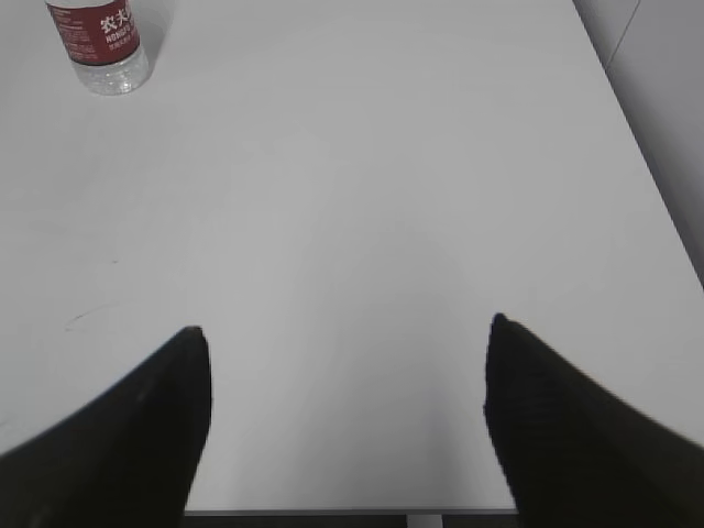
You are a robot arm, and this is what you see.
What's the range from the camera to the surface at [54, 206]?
Roughly 42.6 cm.
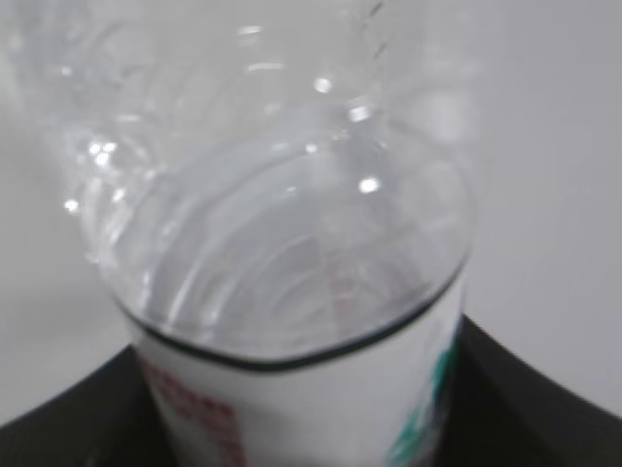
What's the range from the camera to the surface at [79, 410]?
Roughly 6.9 cm.
